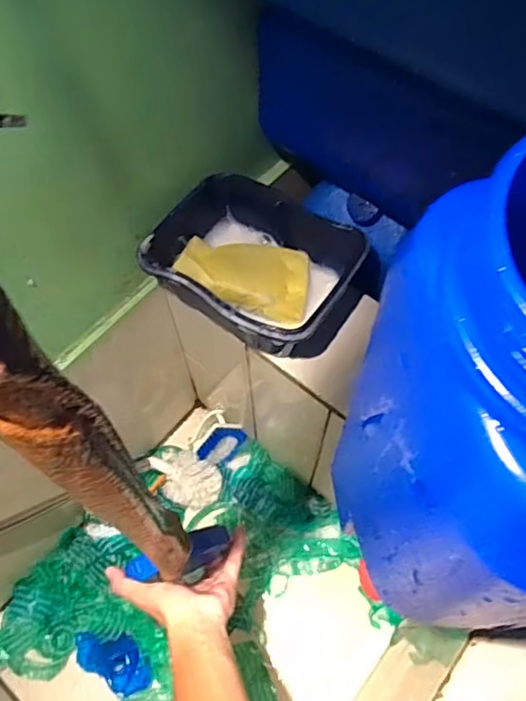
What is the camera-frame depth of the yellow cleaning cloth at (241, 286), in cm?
59.9
